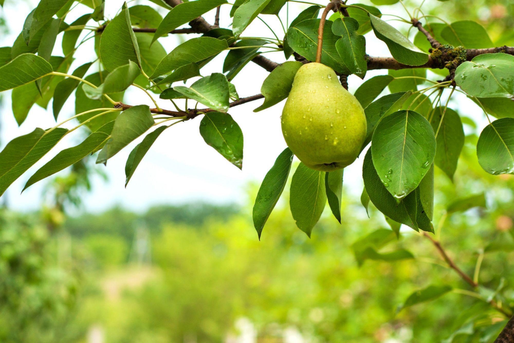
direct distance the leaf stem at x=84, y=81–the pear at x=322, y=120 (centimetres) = 20.6
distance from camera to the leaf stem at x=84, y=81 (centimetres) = 58.8
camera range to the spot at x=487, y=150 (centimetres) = 61.7
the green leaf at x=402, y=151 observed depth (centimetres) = 57.0
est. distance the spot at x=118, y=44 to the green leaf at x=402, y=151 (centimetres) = 26.6
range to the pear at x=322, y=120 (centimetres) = 56.1
